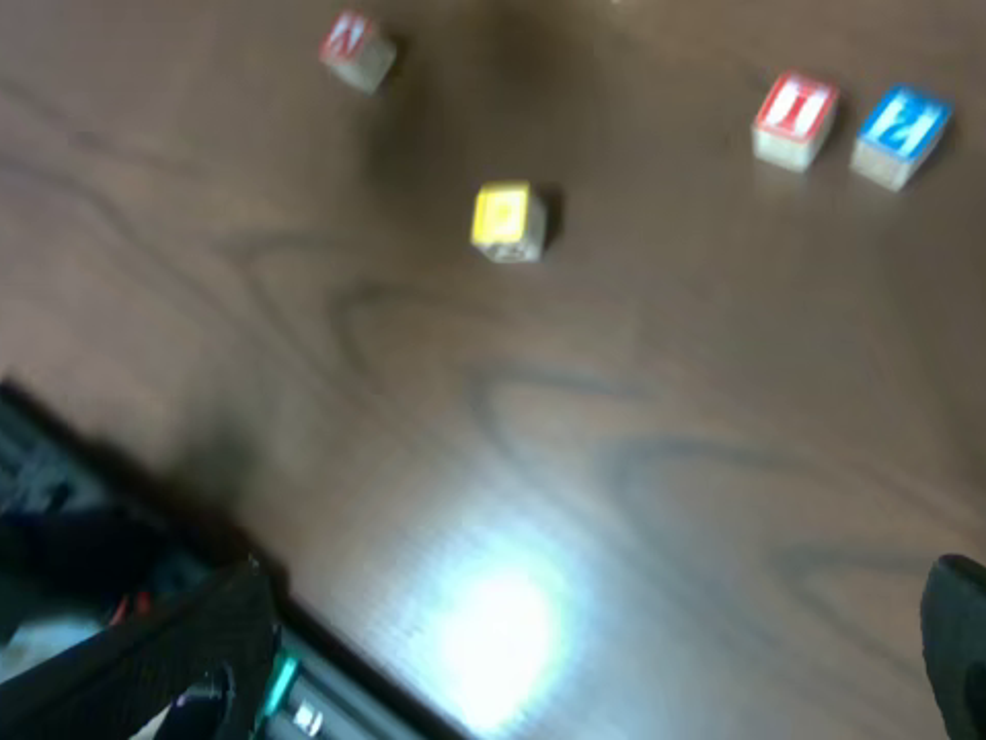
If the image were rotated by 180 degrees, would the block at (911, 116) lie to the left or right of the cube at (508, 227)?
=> Left
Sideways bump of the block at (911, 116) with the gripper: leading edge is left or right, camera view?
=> Right
